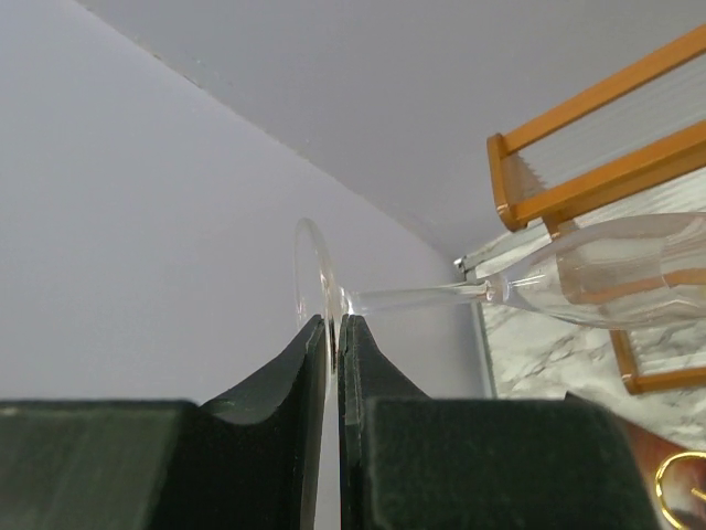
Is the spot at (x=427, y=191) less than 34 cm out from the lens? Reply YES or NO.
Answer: NO
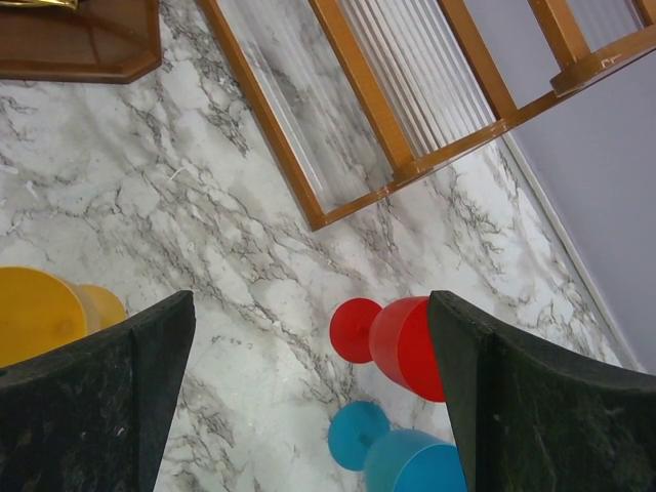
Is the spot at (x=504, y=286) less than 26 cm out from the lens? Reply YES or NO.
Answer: NO
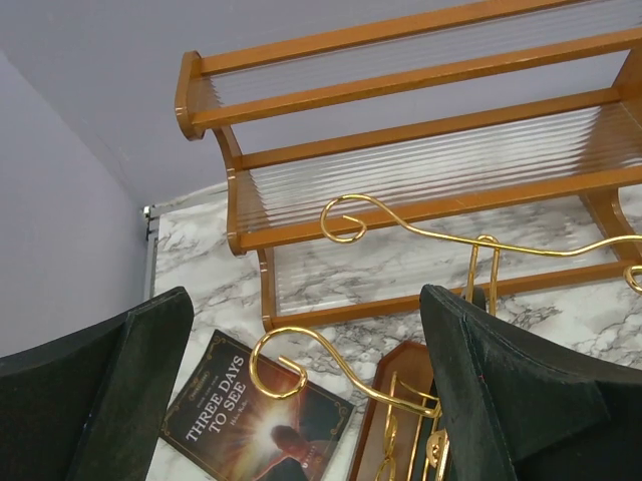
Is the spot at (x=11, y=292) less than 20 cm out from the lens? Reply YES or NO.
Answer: NO
